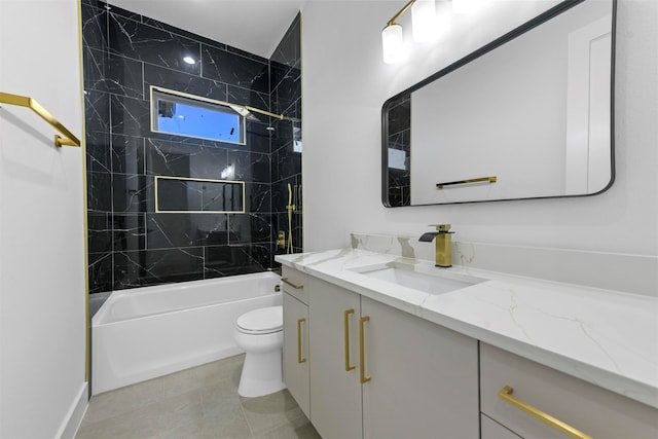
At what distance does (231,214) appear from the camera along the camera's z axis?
2918mm

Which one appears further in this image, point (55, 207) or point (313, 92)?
point (313, 92)

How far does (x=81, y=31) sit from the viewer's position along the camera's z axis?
1612 mm

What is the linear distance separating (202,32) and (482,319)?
3.45 m

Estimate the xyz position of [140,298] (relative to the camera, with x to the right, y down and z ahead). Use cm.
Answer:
(-171, 72, 235)

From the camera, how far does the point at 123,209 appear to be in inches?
95.0

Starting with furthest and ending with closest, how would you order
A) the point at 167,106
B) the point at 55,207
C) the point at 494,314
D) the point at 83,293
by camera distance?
the point at 167,106, the point at 83,293, the point at 55,207, the point at 494,314

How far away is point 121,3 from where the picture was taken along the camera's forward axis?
7.68 ft

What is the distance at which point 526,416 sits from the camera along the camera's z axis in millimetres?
466

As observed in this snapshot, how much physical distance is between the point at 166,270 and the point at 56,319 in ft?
4.75

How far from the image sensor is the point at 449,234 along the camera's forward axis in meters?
1.07

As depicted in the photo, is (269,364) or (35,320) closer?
(35,320)

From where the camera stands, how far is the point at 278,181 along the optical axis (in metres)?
2.96

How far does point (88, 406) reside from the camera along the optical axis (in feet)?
5.05

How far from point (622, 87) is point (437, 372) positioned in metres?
0.91

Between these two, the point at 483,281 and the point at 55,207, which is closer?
the point at 483,281

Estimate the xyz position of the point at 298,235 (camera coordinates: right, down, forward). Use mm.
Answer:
(-291, 158, 2494)

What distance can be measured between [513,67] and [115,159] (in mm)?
2987

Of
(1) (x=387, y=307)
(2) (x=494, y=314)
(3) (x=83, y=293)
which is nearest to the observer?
(2) (x=494, y=314)

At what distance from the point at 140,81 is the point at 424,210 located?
288cm

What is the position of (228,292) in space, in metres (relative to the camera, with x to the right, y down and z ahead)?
(-1.06, 0.77, 2.75)

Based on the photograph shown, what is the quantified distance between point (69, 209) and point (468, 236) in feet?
6.54

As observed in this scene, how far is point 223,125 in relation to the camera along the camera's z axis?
2.88 m
